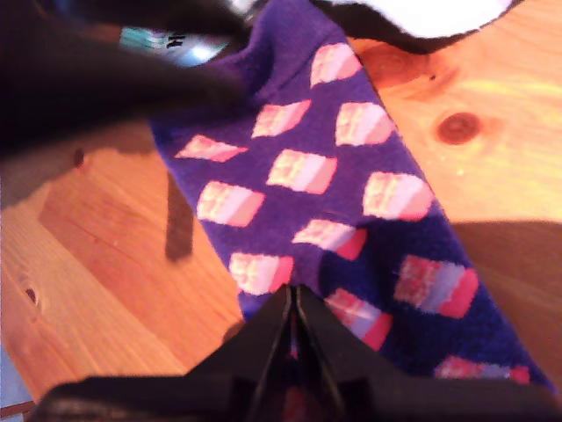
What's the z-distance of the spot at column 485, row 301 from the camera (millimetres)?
107 millimetres

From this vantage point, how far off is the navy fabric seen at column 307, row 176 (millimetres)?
140 millimetres

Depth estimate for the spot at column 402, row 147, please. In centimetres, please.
12.8 centimetres

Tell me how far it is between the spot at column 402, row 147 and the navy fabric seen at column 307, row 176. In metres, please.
0.033 metres

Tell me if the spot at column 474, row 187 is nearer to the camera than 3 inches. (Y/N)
N

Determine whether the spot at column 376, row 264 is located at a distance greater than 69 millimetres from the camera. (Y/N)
Y

